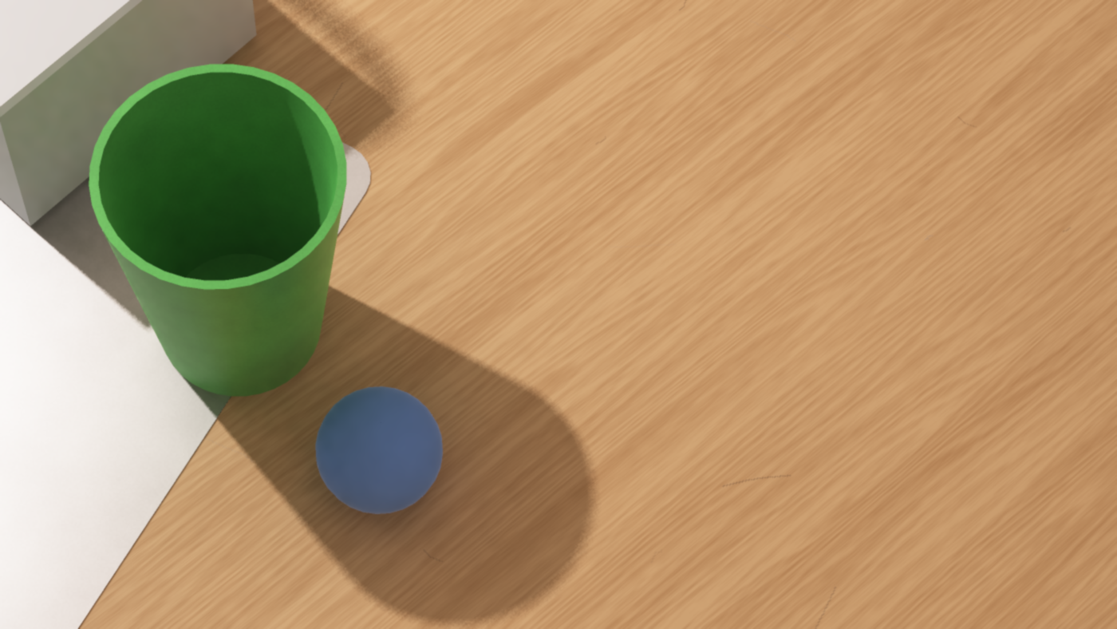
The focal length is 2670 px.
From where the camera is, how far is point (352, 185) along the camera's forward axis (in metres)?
0.965

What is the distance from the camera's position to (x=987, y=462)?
3.049 ft

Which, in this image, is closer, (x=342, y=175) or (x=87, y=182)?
(x=342, y=175)

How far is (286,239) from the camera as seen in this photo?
93.0 cm

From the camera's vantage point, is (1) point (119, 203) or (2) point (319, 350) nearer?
(1) point (119, 203)

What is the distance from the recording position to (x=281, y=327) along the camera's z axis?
875mm

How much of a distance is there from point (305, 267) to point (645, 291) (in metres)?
0.158

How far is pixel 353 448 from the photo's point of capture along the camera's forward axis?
878 mm

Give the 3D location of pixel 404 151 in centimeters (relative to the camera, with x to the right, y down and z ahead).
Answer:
(-5.6, -6.0, 97.3)

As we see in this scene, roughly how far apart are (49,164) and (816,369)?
278 mm

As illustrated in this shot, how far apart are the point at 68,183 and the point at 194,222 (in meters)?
0.059

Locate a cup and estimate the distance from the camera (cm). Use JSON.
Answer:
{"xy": [224, 214], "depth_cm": 92.5}

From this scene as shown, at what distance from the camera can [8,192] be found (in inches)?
37.04

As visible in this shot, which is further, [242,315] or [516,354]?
[516,354]

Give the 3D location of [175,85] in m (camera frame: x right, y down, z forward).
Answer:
(-0.123, -0.074, 0.859)

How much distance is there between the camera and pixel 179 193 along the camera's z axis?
2.968 feet

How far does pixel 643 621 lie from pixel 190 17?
0.867ft

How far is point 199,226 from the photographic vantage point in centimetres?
92.6
